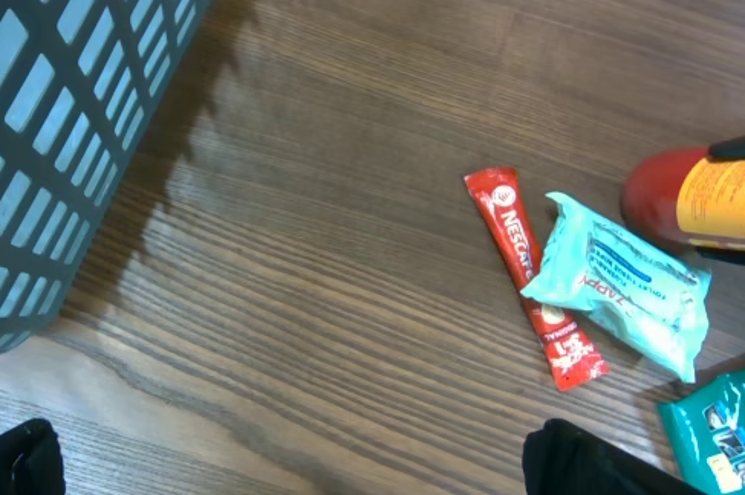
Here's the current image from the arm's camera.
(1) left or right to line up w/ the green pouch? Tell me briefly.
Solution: Going by the photo, right.
